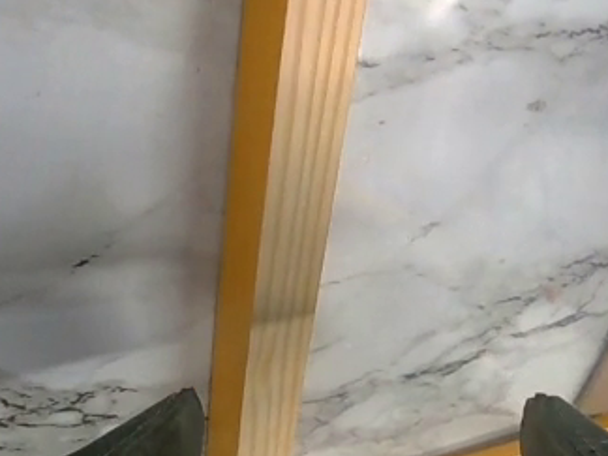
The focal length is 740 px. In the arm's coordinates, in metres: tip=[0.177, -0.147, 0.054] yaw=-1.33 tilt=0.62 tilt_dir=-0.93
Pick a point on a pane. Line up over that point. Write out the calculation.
Pane: at (573, 25)
Spot straight below the gripper: (306, 346)
Gap right in the image ≈ 0.084 m
Gap up in the image ≈ 0.054 m
Image right, in the arm's axes = (cos(yaw), sin(yaw)) = (cos(-1.33), sin(-1.33)) = (0.238, -0.971)
Image up, in the arm's axes = (-sin(yaw), cos(yaw)) = (0.971, 0.238)
Move = gap right × image right + gap up × image up = 0.084 × (0.238, -0.971) + 0.054 × (0.971, 0.238) = (0.072, -0.069) m
New position = tip + move = (0.177, -0.147) + (0.072, -0.069) = (0.249, -0.216) m
Distance to move = √(0.072² + (-0.069)²) = 0.100 m
Lined up before the move (within 0.02 m)? 0.100 ≥ 0.02, so no
